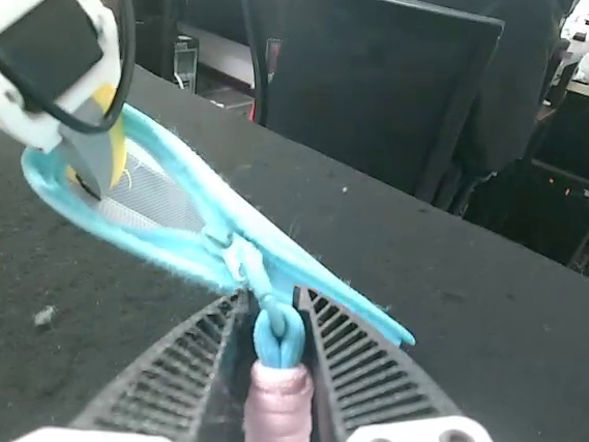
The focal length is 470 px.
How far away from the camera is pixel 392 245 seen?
1.323ft

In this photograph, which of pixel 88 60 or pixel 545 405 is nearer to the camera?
pixel 88 60

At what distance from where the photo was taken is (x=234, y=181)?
1.464 ft

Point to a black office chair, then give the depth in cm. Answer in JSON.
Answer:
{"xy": [384, 97], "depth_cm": 64.2}

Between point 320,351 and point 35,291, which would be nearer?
point 320,351

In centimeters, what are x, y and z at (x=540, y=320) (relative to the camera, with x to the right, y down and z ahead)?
(18.7, 7.5, 35.8)

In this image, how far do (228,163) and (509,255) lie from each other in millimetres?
279

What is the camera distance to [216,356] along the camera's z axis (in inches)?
4.02

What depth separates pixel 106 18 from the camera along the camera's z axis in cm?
15.8

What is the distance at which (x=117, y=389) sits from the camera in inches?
3.55

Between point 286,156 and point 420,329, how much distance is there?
24.7 cm

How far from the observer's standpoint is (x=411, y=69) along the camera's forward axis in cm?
60.7

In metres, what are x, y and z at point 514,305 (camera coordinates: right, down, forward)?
(0.171, 0.066, 0.366)

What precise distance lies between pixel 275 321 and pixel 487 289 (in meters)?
0.304

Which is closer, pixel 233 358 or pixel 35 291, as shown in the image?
pixel 233 358

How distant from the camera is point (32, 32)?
0.143 metres

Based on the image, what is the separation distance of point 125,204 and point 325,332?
124 millimetres

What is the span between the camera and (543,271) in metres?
0.409
